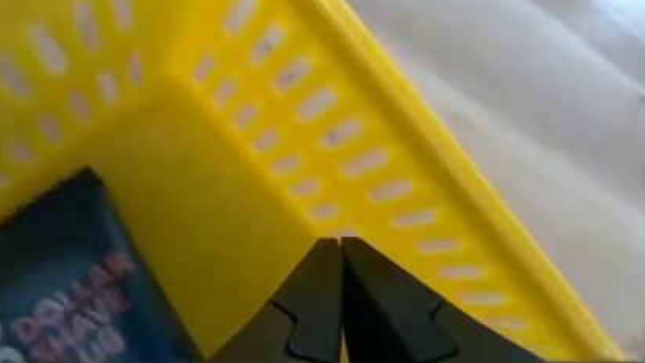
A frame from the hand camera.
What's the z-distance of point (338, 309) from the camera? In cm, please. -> 7.3 centimetres.
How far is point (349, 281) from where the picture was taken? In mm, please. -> 87 millimetres.
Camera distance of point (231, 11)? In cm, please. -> 9.0 centimetres.
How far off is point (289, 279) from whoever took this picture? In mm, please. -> 83 millimetres.
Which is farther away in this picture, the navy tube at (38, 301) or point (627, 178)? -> Point (627, 178).
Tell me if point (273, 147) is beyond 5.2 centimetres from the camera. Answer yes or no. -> Yes.
